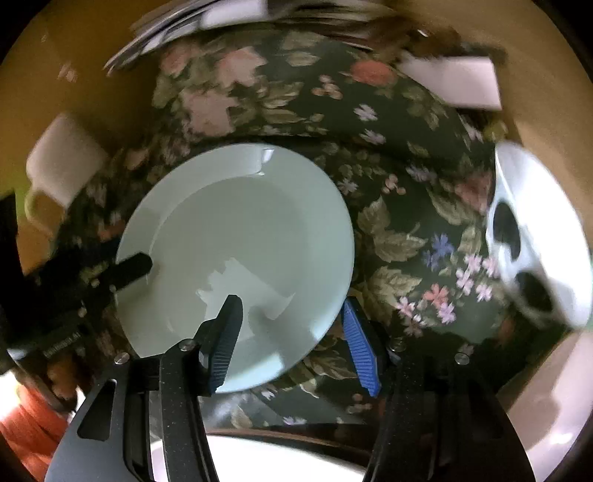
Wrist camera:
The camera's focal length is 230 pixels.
Operator: How far is the surface at 387,298 from the surface at 289,310?
Robot: 5 cm
Operator: How far is the surface at 350,151 from the surface at 180,114?
Robot: 15 cm
Operator: How far is the surface at 282,356 from the surface at 281,418?
Robot: 4 cm
Operator: Estimate the camera's range to the surface at 180,114.
Robot: 17 cm
